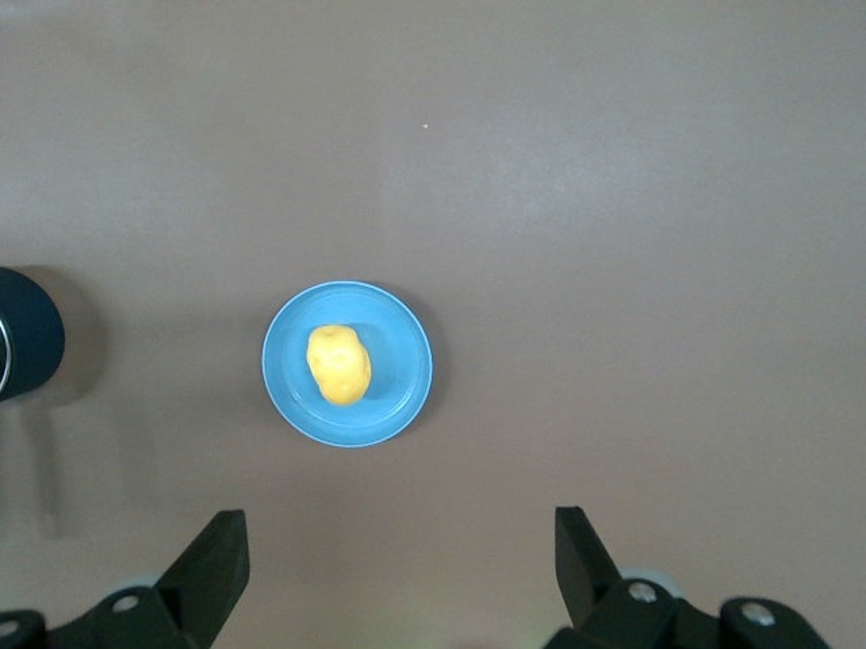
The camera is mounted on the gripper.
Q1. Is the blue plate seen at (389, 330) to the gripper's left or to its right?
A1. That's left.

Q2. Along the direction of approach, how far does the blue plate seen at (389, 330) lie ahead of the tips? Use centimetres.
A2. 44.4 centimetres in the pointing direction.

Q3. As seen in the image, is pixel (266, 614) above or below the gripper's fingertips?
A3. Pixel (266, 614) appears below the gripper's fingertips in the image.

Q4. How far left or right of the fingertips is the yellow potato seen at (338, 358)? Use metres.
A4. 0.090 metres to the left to line up with the yellow potato seen at (338, 358).

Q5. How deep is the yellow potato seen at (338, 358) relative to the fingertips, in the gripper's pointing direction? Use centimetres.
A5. Still 40.1 centimetres.

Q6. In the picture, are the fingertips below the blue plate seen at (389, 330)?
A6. Yes.

